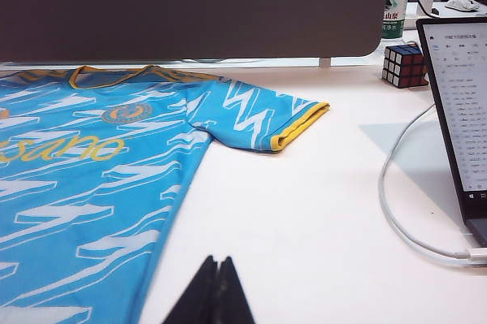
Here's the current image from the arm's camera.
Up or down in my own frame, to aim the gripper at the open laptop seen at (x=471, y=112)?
down
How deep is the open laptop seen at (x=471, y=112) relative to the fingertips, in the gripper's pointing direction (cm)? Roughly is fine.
about 24 centimetres
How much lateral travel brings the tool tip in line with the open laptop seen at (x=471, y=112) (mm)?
right 204 millimetres
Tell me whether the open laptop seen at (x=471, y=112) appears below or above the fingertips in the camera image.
above
